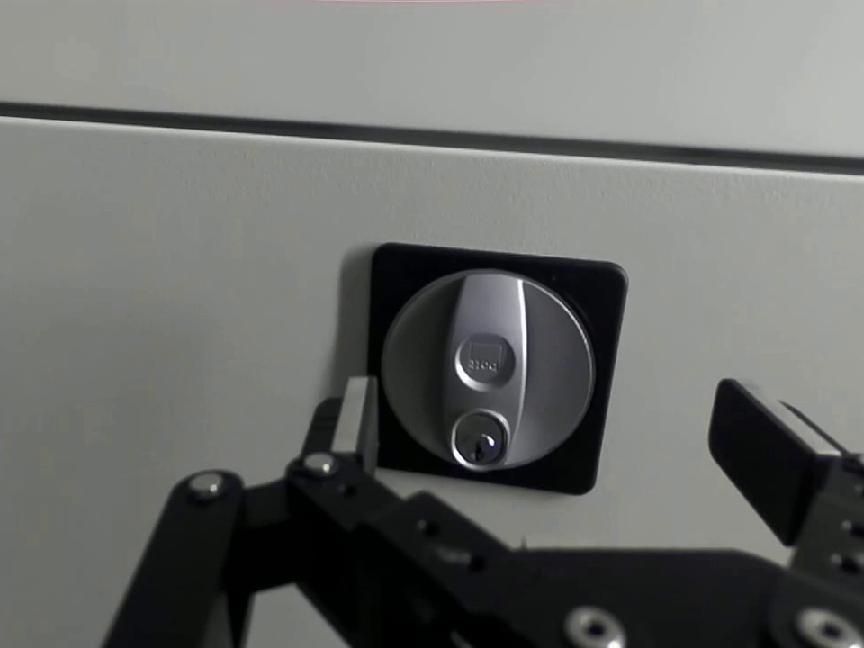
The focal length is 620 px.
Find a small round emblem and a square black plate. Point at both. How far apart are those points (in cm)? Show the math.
Small round emblem: pixel (486, 360), depth ≈ 21.9 cm
Square black plate: pixel (595, 297), depth ≈ 21.8 cm
Difference in the image plane ≈ 4.5 cm
Depth difference = 21.9 − 21.8 = 0.1 cm
Total distance = √(difference in the image plane² + depth difference²) = √(4.5² + 0.1²) = 4.5 cm
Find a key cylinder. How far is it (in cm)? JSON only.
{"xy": [481, 438], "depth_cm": 22.3}
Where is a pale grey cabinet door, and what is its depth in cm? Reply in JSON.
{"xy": [77, 360], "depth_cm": 26.3}
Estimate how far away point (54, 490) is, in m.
0.279
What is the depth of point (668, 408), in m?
0.229
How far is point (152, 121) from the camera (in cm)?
24.7
